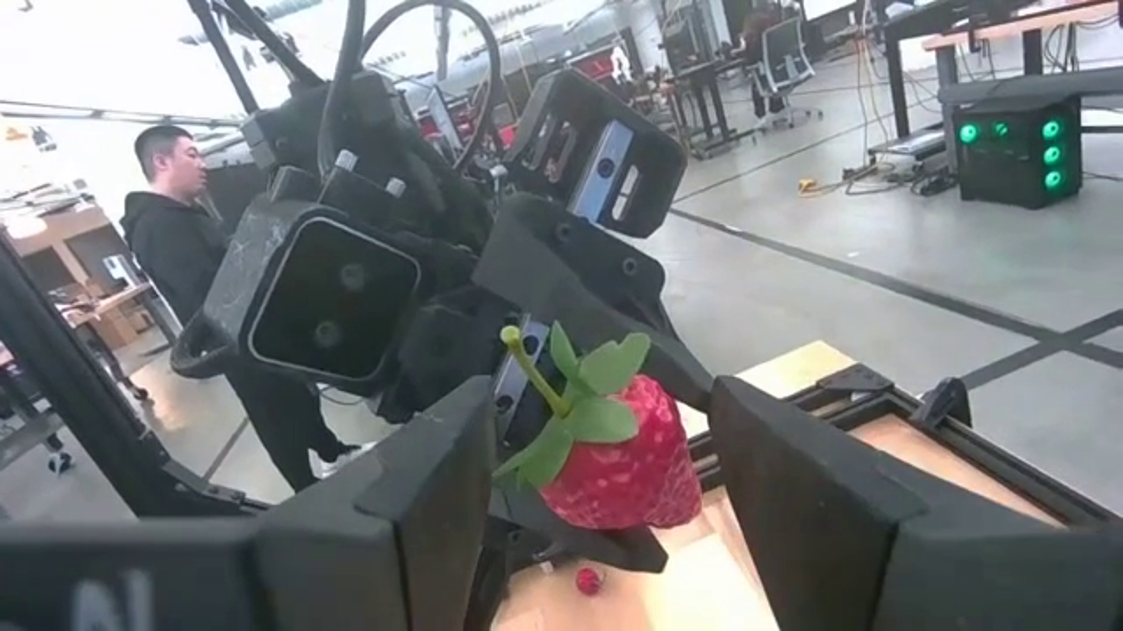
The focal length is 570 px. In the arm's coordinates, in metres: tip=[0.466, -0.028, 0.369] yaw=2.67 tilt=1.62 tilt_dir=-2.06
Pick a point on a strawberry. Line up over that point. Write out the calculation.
Strawberry: at (606, 463)
Where the gripper would land: (617, 409)
Offset right in the image ≈ -0.004 m
Offset up in the image ≈ -0.007 m
Image right, in the arm's axes = (cos(yaw), sin(yaw)) = (cos(2.67), sin(2.67)) = (-0.891, 0.454)
Image up, in the arm's axes = (-sin(yaw), cos(yaw)) = (-0.454, -0.891)
Move = offset right × image right + offset up × image up = -0.004 × (-0.891, 0.454) + (-0.007) × (-0.454, -0.891) = (0.007, 0.004) m
Goal = tip + move = (0.466, -0.028) + (0.007, 0.004) = (0.473, -0.024) m
Distance to move = √(0.007² + 0.004²) = 0.008 m
Lined up before the move (within 0.02 m)? 0.008 < 0.02, so yes
